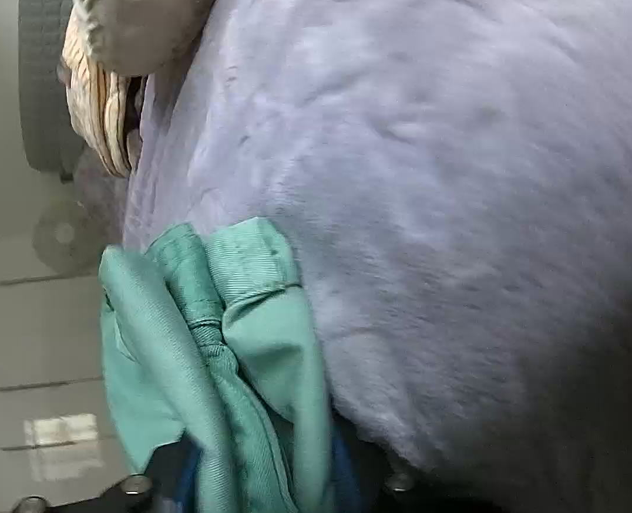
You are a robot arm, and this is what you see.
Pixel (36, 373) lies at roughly 1.54 m from the camera.
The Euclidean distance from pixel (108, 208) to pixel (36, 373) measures 1.20 m.
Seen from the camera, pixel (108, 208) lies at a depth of 1.21 m.
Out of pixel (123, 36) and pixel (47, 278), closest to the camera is pixel (123, 36).
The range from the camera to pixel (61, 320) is 1.77 m.
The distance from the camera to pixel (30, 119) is 1.18 m.
